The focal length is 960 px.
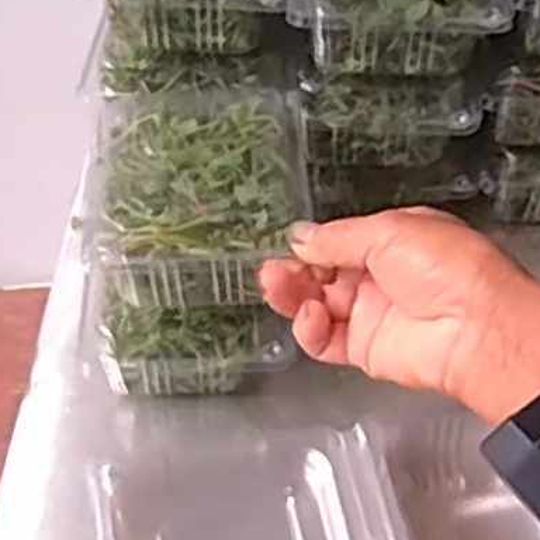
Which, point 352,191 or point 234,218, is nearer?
point 234,218

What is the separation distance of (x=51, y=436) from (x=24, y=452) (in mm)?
17

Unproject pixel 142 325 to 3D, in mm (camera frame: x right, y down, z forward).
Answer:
(-68, 30, 511)

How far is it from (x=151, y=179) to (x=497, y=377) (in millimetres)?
193

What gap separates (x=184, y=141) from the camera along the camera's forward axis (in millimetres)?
504

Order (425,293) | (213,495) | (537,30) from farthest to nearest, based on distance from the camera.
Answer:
(537,30), (213,495), (425,293)

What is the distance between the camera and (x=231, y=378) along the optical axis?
1.700ft

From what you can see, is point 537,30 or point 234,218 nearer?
point 234,218

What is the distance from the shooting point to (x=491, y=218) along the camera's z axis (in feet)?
2.02

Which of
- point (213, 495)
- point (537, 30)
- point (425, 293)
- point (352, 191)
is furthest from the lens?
point (352, 191)

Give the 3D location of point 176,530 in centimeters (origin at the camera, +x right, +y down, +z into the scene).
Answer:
(-4.1, 11.5, 42.0)

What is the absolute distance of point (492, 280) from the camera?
0.37 meters

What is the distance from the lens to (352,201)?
1.975 ft

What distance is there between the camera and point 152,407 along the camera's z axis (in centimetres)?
53.5

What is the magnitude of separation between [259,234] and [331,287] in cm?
4.6

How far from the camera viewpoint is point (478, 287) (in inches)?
14.77

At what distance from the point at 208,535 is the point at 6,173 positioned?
0.88 metres

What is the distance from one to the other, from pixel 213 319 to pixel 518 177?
0.21 meters

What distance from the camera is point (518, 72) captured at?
55.0 cm

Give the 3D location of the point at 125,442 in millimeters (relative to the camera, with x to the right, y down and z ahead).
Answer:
(-83, 99, 548)

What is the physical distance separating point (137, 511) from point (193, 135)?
0.647 feet

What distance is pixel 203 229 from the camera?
46.4 centimetres
